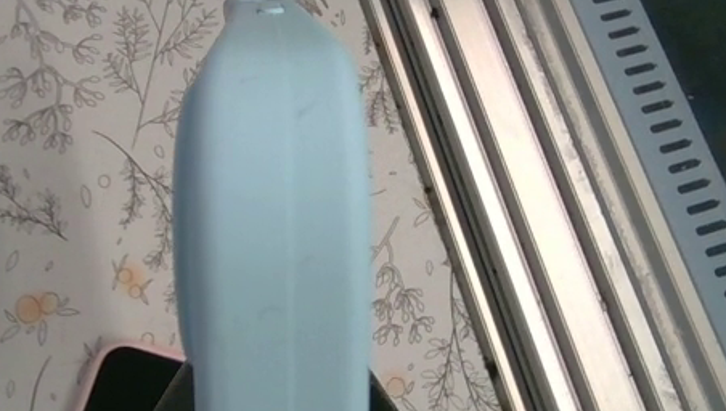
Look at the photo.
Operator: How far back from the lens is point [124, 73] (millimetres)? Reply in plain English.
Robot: Along the camera's viewing axis, point [124, 73] is 340 millimeters out.
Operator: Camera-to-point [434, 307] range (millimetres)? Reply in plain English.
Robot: Measured from the camera, point [434, 307] is 349 millimeters away.
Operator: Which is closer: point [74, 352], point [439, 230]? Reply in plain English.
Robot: Of point [74, 352] and point [439, 230], the shallower in depth is point [74, 352].
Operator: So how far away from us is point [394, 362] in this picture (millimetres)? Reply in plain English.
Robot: The camera sees point [394, 362] at a depth of 340 millimeters.
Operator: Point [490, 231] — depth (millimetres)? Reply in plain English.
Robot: From the lens, point [490, 231] is about 359 millimeters away.
